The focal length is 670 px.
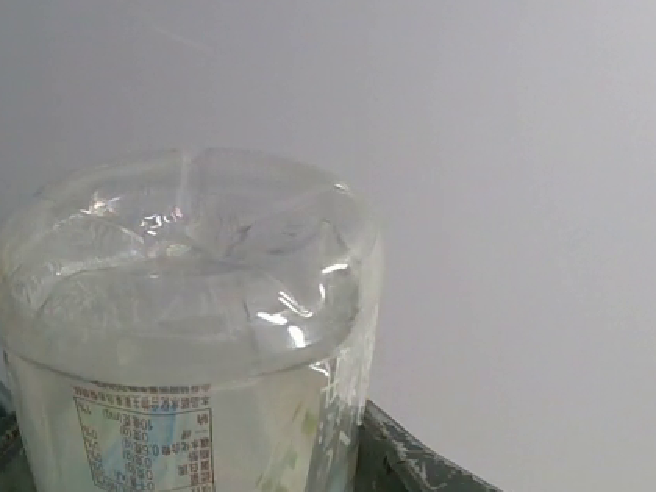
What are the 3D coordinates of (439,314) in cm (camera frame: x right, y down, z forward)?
(5.5, 3.5, 34.7)

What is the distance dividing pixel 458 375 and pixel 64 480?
11.08 inches

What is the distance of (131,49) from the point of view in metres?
0.266

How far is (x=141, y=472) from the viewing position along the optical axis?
0.357ft

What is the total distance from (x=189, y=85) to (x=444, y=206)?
127mm

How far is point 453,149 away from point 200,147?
4.37 inches

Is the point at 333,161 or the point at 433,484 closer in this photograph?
the point at 433,484

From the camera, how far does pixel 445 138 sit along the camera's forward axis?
307 mm

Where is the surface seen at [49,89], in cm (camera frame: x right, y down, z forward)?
(-11.3, -6.3, 26.5)

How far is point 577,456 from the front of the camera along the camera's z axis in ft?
1.343

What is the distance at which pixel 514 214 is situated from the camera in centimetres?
32.8

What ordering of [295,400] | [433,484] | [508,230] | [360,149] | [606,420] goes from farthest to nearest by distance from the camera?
1. [606,420]
2. [508,230]
3. [360,149]
4. [295,400]
5. [433,484]

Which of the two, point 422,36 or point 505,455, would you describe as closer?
point 422,36

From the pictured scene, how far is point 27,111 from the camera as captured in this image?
267 mm

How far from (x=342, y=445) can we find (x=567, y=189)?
0.230 meters

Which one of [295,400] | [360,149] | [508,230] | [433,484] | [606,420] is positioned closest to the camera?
[433,484]

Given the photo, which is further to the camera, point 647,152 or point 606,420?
point 606,420

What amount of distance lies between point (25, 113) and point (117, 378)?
0.653 feet

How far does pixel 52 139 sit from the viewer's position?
0.898 feet

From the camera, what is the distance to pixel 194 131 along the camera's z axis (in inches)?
11.19

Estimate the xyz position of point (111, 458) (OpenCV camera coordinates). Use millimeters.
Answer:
(-37, 36, 108)

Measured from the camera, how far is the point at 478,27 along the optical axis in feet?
0.957

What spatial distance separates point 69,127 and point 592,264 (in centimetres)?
25.3
